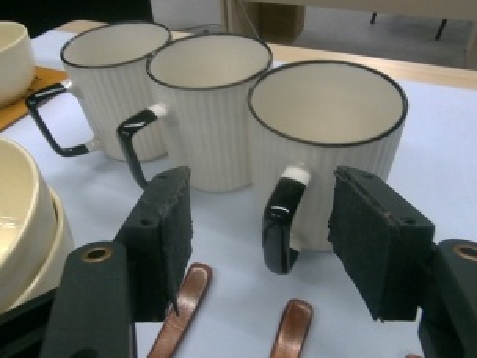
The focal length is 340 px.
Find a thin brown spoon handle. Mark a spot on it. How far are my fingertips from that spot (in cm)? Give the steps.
Where the fingertips would meet: pixel (259, 190), depth ~ 11.2 cm
Thin brown spoon handle: pixel (297, 313), depth ~ 19.1 cm
Ahead = object depth - fingertip depth = 19.1 - 11.2 = 7.9 cm
Right of the fingertips ~ 2.8 cm
Down from the fingertips ~ 7.4 cm
Distance = sqrt(ahead**2 + right**2 + down**2) = sqrt(7.9**2 + 2.8**2 + 7.4**2) = 11.2 cm
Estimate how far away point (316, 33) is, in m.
2.152
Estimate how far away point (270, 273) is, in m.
0.217
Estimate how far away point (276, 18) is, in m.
2.036
